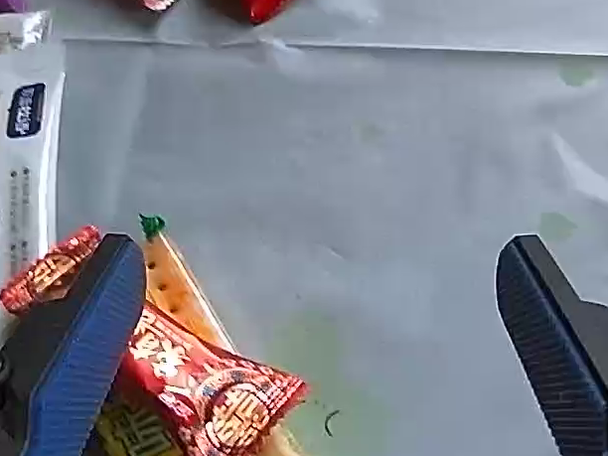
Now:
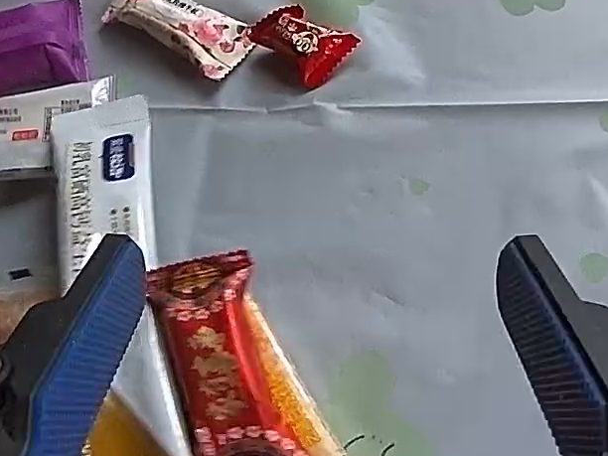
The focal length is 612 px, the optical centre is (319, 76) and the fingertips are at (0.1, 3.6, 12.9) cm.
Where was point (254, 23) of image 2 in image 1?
out of view
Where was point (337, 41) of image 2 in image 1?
out of view
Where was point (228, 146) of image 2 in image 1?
[166, 82]
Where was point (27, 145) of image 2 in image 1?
out of view
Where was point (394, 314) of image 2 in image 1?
[343, 271]
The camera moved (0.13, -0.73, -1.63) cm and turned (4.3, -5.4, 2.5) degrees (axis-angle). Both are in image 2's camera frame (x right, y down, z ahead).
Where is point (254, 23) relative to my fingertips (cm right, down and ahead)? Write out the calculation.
Match in image 1: out of view, so can't triangulate
Depth by eye: about 26.9 cm
Right of the camera = (x - centre x) * depth / focal length = (254 - 319) * 26.9 / 612 = -2.9 cm
Down from the camera = (y - centre y) * depth / focal length = (23 - 76) * 26.9 / 612 = -2.3 cm
Offset = (right, down, depth) - fingertips = (-2.9, -2.3, 26.9) - (0.1, 3.6, 12.9) = (-3.0, -5.9, 14.0) cm
Between the fingers? no
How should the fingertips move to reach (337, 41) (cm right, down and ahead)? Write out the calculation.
Match in image 1: out of view, so can't triangulate
Depth by eye: about 25.8 cm
Right of the camera = (x - centre x) * depth / focal length = (337 - 319) * 25.8 / 612 = 0.8 cm
Down from the camera = (y - centre y) * depth / focal length = (41 - 76) * 25.8 / 612 = -1.5 cm
Offset = (right, down, depth) - fingertips = (0.8, -1.5, 25.8) - (0.1, 3.6, 12.9) = (0.7, -5.1, 12.9) cm
Between the fingers? no
